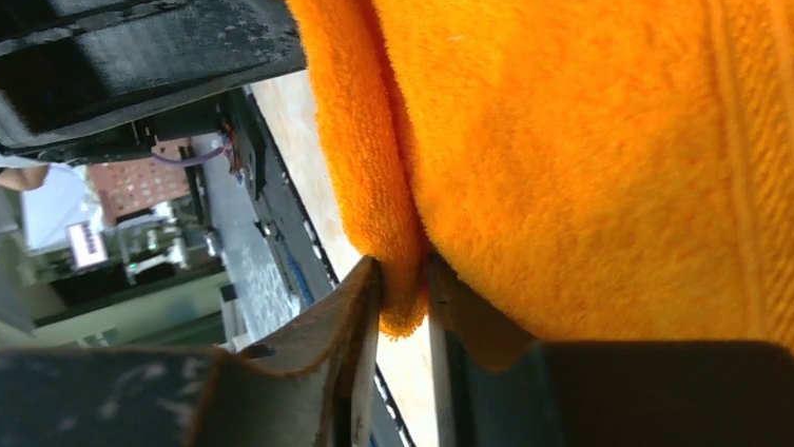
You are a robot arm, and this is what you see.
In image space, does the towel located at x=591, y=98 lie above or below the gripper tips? Above.
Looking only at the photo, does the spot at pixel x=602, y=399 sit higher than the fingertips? No.
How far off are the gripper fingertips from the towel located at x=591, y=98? 8.7 cm.
